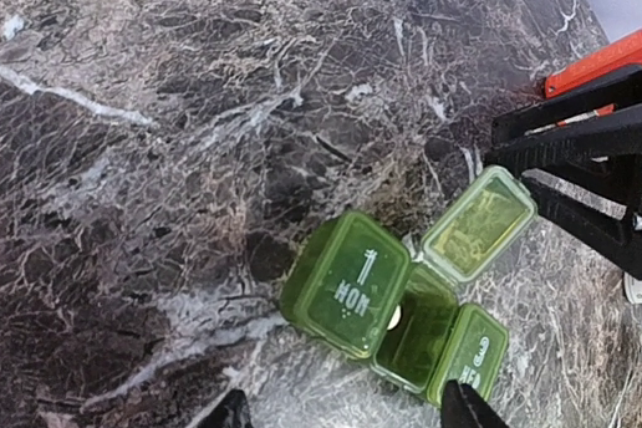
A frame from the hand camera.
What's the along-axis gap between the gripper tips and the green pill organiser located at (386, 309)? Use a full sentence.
In the gripper's forward direction, the gap from the tips to the green pill organiser located at (386, 309) measures 1.4 in.
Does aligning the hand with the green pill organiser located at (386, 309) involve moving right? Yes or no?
Yes.
